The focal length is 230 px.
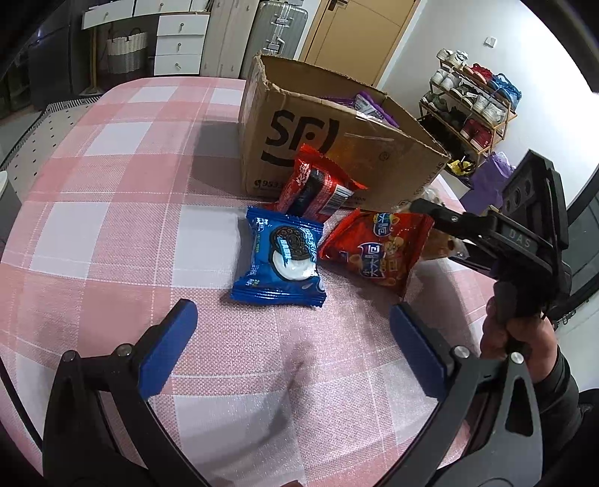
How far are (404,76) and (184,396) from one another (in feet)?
10.867

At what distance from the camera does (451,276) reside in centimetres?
24.5

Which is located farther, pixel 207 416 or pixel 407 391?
pixel 407 391

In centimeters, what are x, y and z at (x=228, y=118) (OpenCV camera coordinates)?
(-9.7, -17.1, 28.7)

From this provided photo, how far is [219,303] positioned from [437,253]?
0.571 ft

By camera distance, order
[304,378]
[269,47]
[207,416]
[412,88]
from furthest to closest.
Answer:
[412,88]
[269,47]
[304,378]
[207,416]

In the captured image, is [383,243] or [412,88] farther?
[412,88]

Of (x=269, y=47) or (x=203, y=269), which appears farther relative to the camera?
(x=269, y=47)

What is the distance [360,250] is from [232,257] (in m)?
0.101

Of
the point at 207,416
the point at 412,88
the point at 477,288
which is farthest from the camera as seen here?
the point at 412,88

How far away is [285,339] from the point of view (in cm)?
14.6

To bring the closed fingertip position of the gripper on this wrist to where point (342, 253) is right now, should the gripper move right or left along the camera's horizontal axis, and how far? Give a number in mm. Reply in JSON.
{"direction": "right", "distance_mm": 38}

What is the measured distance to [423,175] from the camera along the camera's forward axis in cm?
21.0

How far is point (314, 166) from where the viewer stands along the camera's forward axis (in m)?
0.166

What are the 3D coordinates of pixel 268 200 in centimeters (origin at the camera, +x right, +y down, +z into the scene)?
(-2.6, -3.6, 21.5)

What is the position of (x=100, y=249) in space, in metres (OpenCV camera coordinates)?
(-0.152, 0.008, 0.130)

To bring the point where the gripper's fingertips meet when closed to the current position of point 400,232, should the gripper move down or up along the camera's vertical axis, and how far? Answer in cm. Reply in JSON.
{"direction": "up", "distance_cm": 3.9}

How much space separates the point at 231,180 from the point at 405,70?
10.388 feet

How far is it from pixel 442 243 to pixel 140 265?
0.234 metres

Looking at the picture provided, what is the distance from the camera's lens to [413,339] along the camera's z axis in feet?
0.260

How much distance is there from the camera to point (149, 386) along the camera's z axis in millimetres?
52

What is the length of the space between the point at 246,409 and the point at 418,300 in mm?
187

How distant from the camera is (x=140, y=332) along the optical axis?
0.372 ft

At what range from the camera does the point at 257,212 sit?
0.176 meters

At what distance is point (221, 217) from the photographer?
18.6 cm

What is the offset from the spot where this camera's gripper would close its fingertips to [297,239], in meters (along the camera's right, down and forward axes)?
(0.001, -0.034, 0.035)

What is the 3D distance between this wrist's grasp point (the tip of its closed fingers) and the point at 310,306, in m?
0.041
